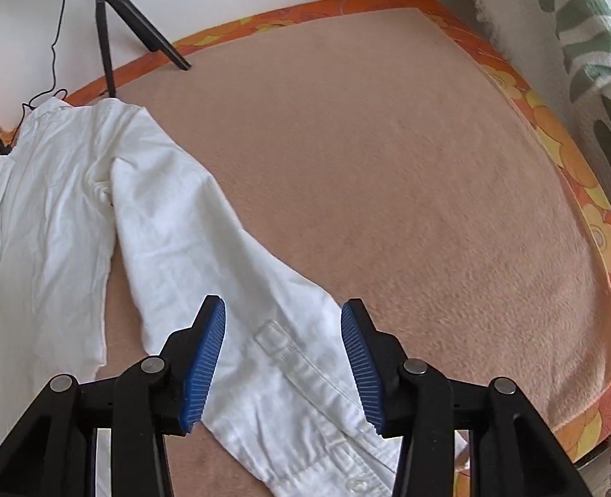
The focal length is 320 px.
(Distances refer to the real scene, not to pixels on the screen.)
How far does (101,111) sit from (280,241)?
1.101ft

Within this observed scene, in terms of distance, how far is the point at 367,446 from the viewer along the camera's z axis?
0.553ft

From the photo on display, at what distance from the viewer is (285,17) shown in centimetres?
39.2

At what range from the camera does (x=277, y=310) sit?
200 millimetres

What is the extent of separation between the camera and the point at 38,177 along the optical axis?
320mm

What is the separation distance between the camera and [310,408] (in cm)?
18.4

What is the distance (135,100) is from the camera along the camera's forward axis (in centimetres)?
35.4

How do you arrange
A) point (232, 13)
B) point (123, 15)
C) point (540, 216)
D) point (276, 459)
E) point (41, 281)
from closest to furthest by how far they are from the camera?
point (276, 459), point (540, 216), point (41, 281), point (123, 15), point (232, 13)

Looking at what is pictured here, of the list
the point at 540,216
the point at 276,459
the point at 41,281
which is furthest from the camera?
the point at 41,281

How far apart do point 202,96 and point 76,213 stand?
0.647 ft

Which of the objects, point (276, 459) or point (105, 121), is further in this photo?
point (105, 121)

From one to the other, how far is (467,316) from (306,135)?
202 mm

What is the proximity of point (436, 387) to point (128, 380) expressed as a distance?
0.076 m

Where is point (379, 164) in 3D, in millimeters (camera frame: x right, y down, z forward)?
(62, -69, 252)

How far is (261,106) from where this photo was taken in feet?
0.991

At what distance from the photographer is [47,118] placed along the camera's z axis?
0.366 m

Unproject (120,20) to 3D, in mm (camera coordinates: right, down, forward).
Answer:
(-292, -365, 348)

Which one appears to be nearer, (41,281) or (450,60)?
(41,281)

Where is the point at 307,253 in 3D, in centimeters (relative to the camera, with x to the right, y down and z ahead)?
(0.1, 0.3, 22.9)

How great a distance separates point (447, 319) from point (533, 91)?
29.7 centimetres

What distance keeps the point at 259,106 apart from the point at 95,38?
1.213 feet

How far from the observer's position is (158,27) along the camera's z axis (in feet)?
1.263

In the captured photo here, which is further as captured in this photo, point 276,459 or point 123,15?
point 123,15
